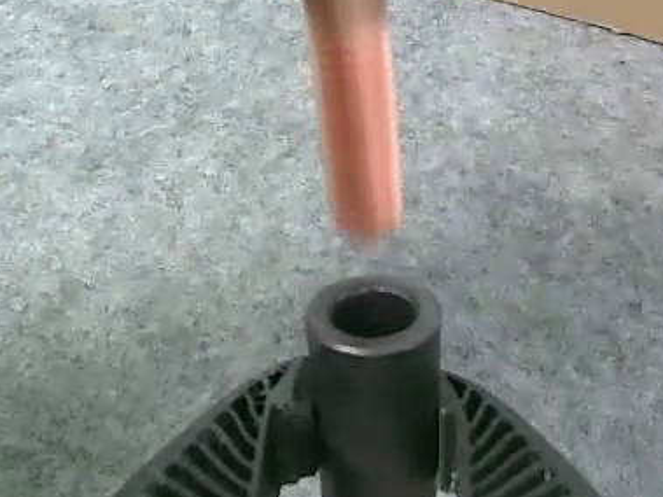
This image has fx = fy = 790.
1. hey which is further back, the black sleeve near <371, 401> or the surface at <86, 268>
the surface at <86, 268>
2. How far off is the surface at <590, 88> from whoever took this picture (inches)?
11.0 inches
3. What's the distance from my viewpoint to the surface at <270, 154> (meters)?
0.280 meters
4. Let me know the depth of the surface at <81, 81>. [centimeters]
30.1 centimeters
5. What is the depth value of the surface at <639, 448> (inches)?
8.8 inches
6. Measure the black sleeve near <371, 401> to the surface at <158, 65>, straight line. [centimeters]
21.8 centimeters
